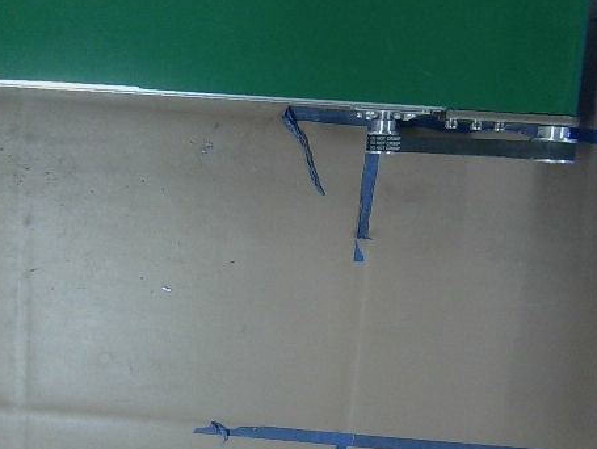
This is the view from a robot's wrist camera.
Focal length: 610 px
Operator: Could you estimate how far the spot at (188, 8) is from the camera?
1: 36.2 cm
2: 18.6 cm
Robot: 1
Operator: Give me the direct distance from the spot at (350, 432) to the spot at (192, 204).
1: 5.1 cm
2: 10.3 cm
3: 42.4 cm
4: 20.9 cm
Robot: 4
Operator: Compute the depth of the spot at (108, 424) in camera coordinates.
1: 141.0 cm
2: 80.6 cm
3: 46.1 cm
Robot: 3
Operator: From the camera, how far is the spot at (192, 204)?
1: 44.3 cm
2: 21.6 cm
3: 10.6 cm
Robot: 1
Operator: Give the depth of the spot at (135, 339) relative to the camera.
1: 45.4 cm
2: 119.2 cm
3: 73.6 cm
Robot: 1
